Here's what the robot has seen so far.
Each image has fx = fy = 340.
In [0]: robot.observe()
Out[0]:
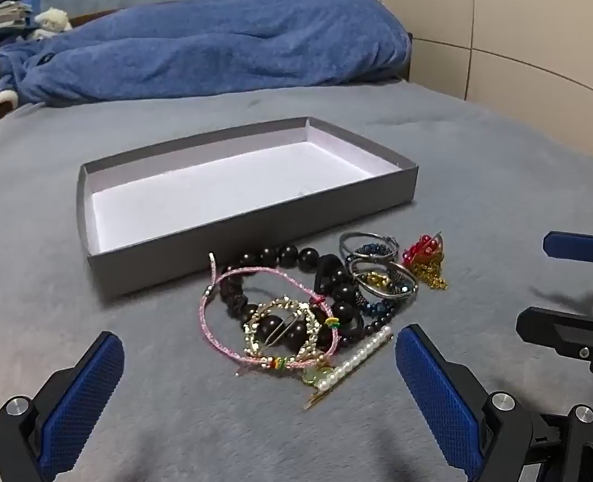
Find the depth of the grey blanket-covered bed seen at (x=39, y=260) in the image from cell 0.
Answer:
The depth is 222 millimeters.
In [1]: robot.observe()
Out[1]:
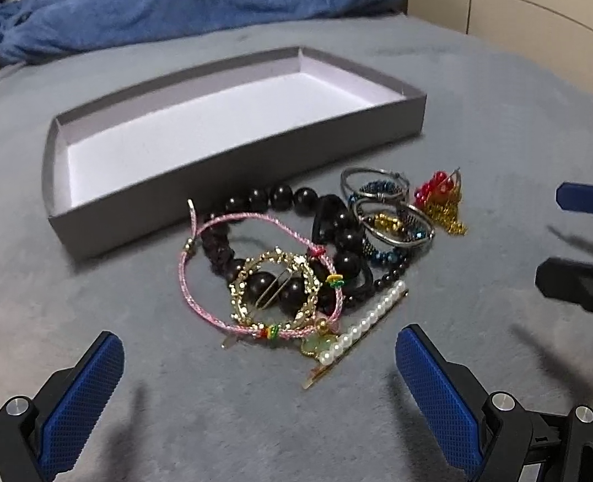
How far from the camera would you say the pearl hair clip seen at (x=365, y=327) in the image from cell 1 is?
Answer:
Its depth is about 141 millimeters.
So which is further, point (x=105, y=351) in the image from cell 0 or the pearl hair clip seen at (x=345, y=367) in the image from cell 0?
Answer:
It would be the pearl hair clip seen at (x=345, y=367) in the image from cell 0.
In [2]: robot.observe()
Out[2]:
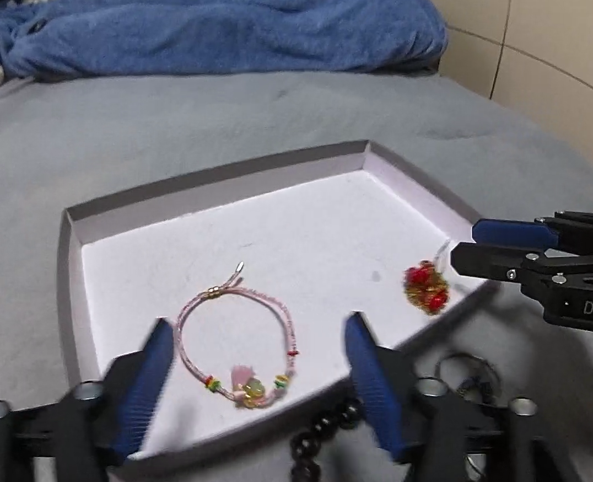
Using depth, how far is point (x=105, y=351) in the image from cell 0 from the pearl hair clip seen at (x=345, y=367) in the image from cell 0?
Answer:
Looks like 115 millimeters.
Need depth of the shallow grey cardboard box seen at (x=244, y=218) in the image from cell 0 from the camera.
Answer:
219 millimeters.
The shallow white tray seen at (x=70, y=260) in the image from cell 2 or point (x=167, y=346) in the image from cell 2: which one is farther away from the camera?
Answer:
It would be the shallow white tray seen at (x=70, y=260) in the image from cell 2.
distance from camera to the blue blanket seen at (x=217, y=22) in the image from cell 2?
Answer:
712 millimeters.
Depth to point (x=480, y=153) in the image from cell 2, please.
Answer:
It's about 473 millimeters away.
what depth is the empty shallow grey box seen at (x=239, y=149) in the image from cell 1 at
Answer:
About 182 millimeters from the camera.
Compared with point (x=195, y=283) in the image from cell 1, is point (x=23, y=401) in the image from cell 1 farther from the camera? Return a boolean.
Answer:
false
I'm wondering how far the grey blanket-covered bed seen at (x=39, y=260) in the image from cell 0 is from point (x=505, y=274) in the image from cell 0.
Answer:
Roughly 380 millimeters in a straight line.
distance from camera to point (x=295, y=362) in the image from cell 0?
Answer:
I'd say 160 millimeters.
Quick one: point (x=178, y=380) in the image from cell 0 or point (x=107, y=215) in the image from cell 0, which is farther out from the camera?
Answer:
Looks like point (x=107, y=215) in the image from cell 0.
